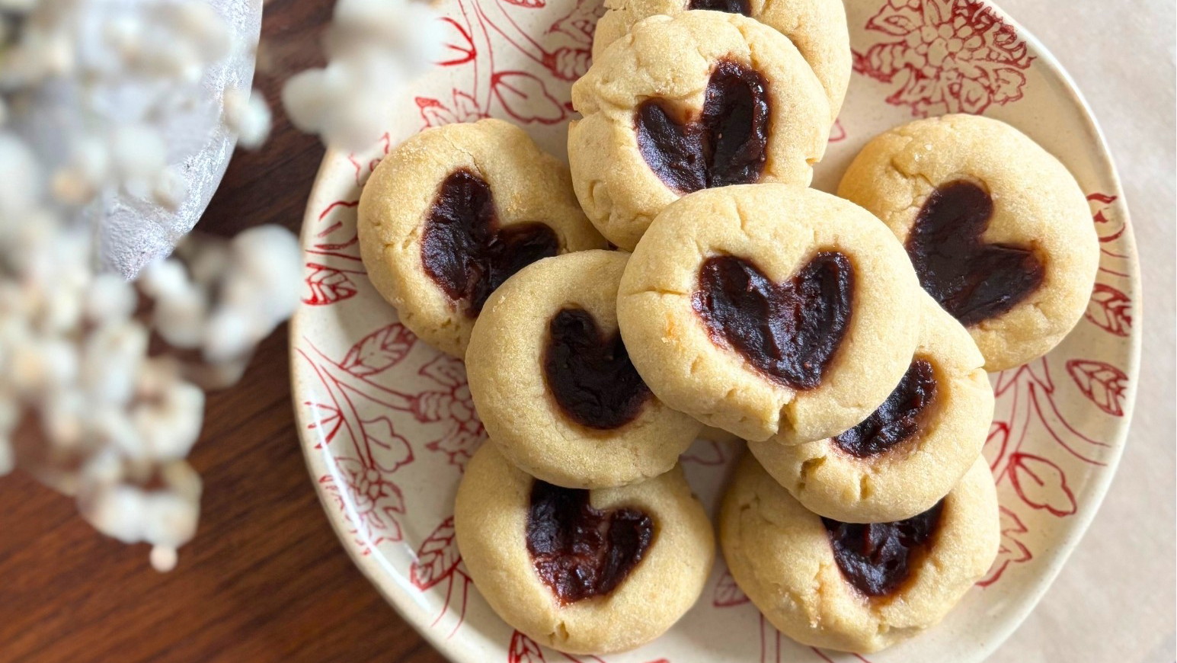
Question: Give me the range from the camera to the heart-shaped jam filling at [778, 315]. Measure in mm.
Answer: 199 mm

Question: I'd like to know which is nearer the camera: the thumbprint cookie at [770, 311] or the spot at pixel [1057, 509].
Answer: The thumbprint cookie at [770, 311]

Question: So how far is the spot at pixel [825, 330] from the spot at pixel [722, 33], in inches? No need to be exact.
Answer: 2 in

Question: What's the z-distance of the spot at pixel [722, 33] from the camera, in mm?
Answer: 212 mm

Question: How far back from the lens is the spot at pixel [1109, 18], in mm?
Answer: 265 mm

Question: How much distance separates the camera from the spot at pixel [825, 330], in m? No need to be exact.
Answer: 0.20 m

